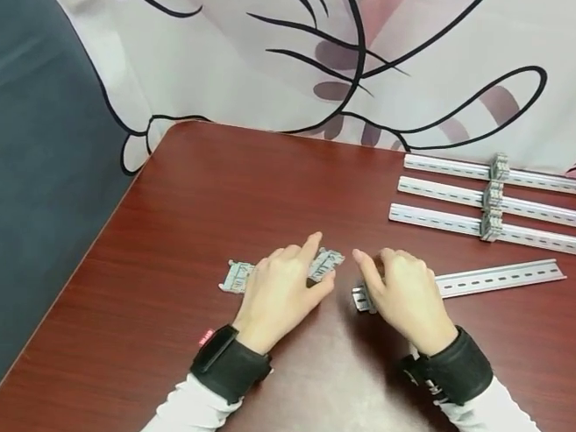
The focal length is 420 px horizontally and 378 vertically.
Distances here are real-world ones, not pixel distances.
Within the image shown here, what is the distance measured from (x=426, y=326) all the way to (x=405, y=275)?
5.9 cm

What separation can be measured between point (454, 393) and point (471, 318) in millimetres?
178

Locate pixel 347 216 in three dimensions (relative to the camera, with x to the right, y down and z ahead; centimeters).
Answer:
(9.1, 0.1, 63.3)

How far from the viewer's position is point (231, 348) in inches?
14.93

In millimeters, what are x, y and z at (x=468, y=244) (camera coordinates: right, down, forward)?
(267, 46, 598)

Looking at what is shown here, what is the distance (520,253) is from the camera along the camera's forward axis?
1.913ft

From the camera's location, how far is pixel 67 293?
0.543 meters

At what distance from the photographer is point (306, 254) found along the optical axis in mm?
451

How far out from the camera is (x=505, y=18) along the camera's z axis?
1.644 ft

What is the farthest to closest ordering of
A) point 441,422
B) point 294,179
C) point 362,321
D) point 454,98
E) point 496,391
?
point 294,179
point 454,98
point 362,321
point 441,422
point 496,391

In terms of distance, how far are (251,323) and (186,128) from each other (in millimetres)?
493

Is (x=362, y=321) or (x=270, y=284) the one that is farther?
(x=362, y=321)

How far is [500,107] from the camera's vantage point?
60.5cm

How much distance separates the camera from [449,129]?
0.662 meters

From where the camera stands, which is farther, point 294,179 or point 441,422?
point 294,179

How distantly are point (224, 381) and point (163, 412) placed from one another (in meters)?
0.062

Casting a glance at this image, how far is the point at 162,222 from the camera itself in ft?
2.040

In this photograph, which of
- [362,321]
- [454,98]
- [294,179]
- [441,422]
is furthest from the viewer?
[294,179]

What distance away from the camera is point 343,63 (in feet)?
2.007

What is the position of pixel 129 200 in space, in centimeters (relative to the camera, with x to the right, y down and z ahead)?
(-23.6, -2.5, 65.2)

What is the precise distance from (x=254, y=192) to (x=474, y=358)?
42.0 cm

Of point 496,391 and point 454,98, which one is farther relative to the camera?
point 454,98

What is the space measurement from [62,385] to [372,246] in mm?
422
